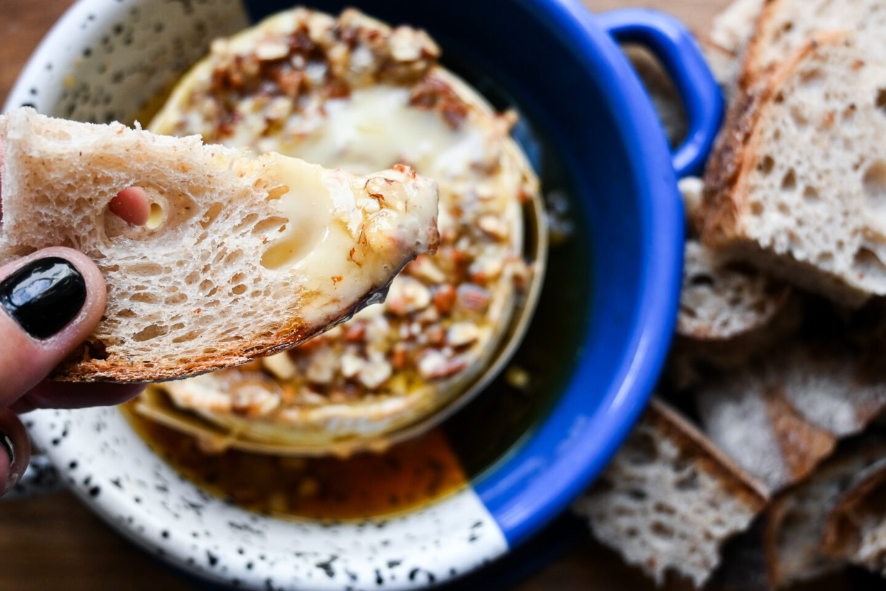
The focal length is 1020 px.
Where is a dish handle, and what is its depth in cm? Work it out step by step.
Location: (682, 77)
Edge pixels: (642, 8), (710, 146)
Span in pixels = sqrt((710 - 642)**2 + (146 - 8)**2) = 154 px
Real span ~ 4.3 cm
Distance from the camera = focal length * real span / span in pixels = 1020 * 4.3 / 154 = 28.5 cm
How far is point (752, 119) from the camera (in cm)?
27.1
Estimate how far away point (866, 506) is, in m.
0.299
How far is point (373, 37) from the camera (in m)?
0.285
